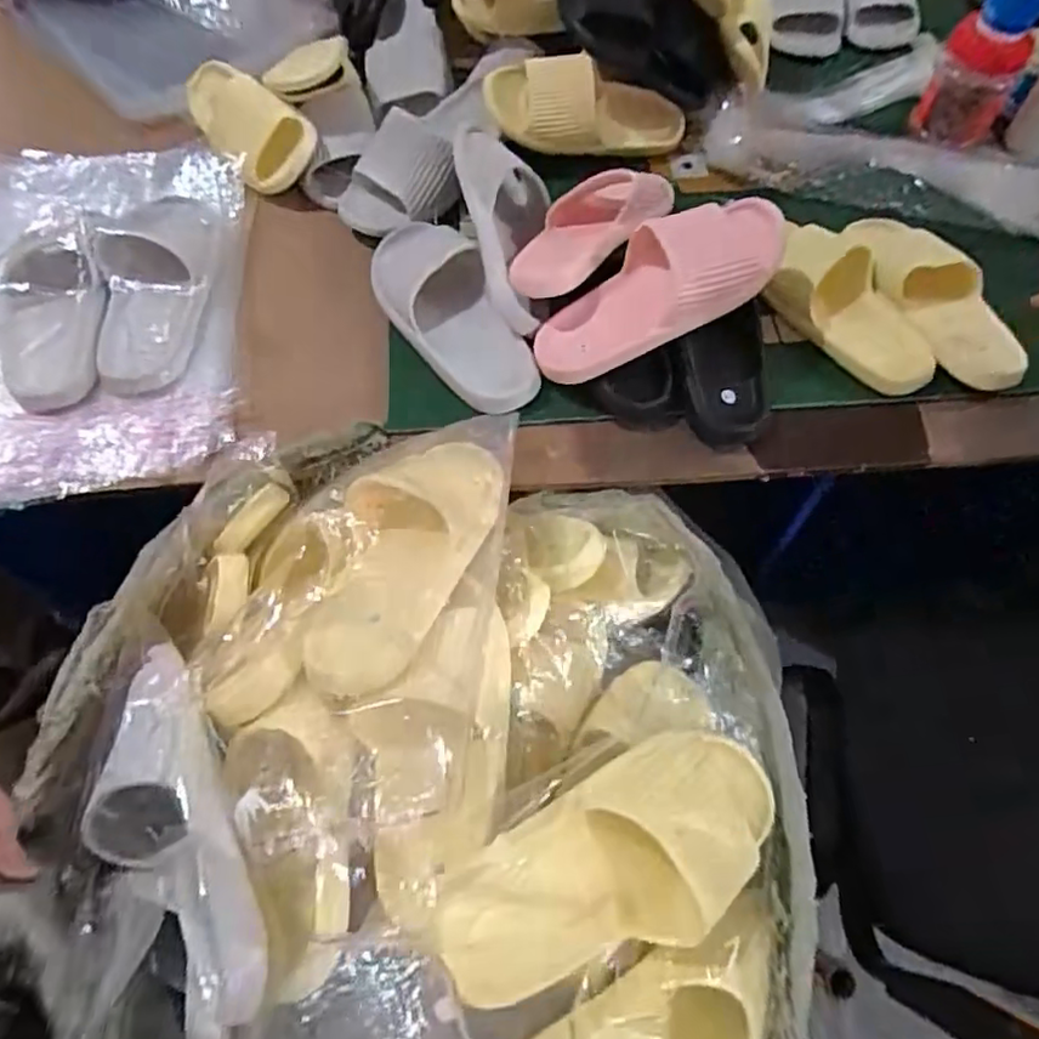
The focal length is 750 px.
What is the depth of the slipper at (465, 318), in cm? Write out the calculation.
Edge pixels: (405, 226), (504, 414)
Actual span parallel to the image plane ≈ 22.2 cm
Apparent span = √((504 - 405)² + (414 - 226)²) = 212 px
Distance = focal length · actual span / apparent span = 750 · 22.2 / 212 = 78.5 cm
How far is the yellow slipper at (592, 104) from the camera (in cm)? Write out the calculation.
Edge pixels: (484, 103), (678, 107)
Actual span parallel to the image plane ≈ 23.4 cm
Apparent span = √((678 - 484)² + (107 - 103)²) = 194 px
Distance = focal length · actual span / apparent span = 750 · 23.4 / 194 = 90.5 cm
